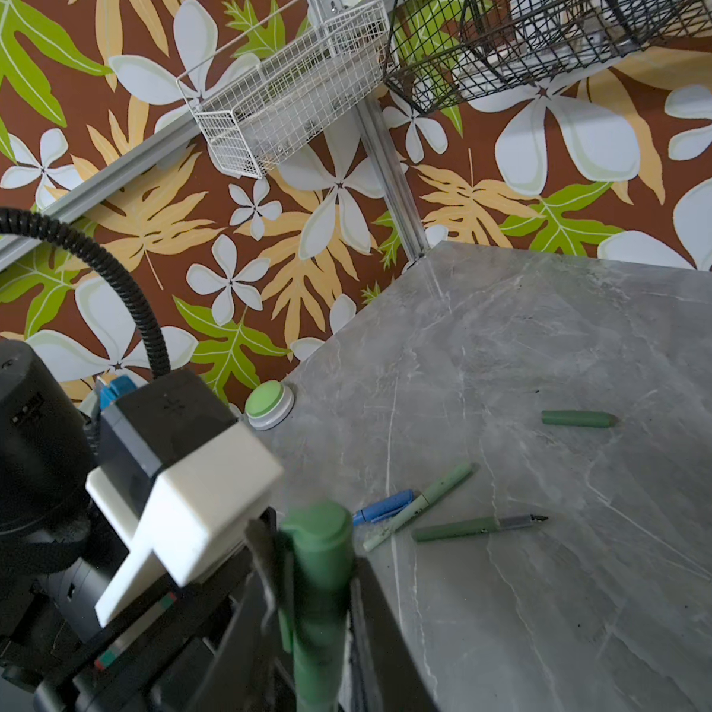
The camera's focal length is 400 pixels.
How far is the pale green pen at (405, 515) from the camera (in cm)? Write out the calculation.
True size ~ 14.0 cm
Endpoints: (363, 549), (470, 463)
Size in the image = sqrt((470 - 363)**2 + (549 - 463)**2) = 137 px
Distance = focal length * true size / size in the image = 400 * 14.0 / 137 = 40.9 cm
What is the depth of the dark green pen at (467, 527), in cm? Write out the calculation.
True size ~ 12.3 cm
Endpoints: (412, 535), (548, 517)
Size in the image = sqrt((548 - 412)**2 + (535 - 517)**2) = 137 px
Distance = focal length * true size / size in the image = 400 * 12.3 / 137 = 35.9 cm
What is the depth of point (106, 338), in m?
0.648
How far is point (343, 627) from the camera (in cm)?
8.7
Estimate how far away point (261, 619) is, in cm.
7.3
